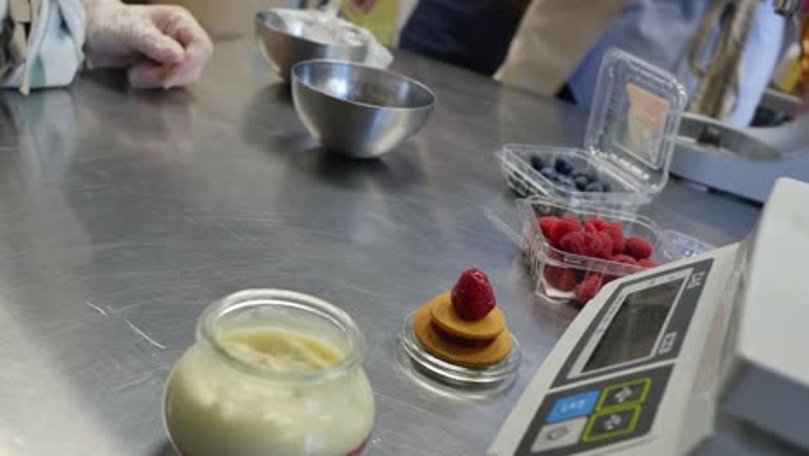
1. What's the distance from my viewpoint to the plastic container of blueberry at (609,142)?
0.95 m or so.
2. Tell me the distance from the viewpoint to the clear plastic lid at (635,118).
0.91 m.
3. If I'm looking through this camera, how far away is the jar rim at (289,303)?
Looks like 0.53 m.
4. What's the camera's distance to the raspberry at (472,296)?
That's 0.60 m.
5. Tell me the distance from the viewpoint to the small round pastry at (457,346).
About 0.60 m.
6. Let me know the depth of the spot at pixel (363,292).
About 0.65 m.
